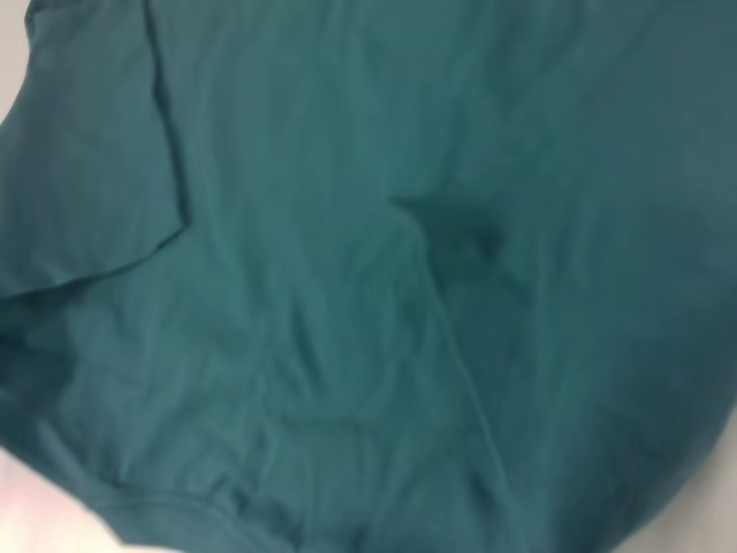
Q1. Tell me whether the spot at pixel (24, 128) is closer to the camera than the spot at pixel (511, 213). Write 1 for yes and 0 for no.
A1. 0

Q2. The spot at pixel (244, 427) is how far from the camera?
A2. around 33 cm

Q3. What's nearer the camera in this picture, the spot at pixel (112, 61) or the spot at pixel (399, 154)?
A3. the spot at pixel (399, 154)

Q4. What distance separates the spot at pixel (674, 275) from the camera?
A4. around 22 cm

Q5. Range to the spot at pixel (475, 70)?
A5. around 28 cm

